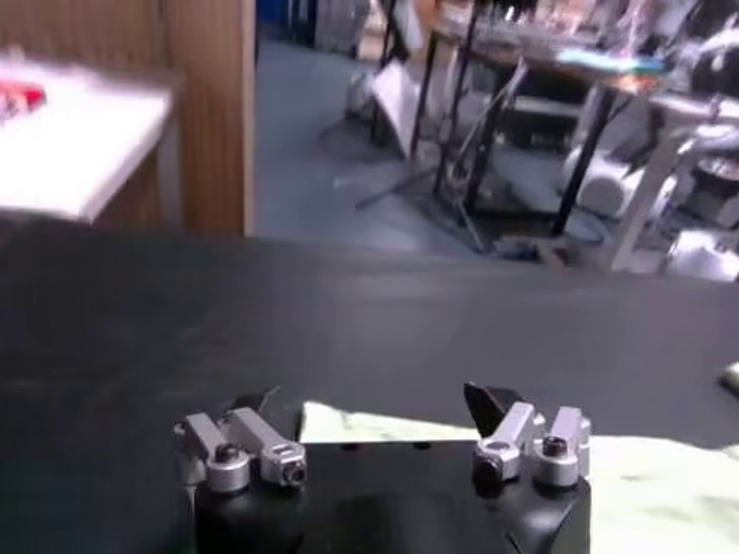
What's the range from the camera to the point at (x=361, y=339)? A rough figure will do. Its depth is about 1 ft.
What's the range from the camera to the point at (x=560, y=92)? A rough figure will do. Its depth is about 12 ft.
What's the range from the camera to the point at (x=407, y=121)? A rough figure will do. Its depth is about 10 ft.
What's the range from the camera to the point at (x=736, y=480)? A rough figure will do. Its depth is about 1 ft.
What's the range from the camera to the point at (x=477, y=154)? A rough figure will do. Its depth is about 7 ft.
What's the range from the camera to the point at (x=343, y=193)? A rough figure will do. Its depth is about 8 ft.
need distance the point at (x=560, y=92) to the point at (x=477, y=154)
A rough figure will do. ~6 ft
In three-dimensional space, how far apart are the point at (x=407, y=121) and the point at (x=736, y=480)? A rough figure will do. About 10 ft.
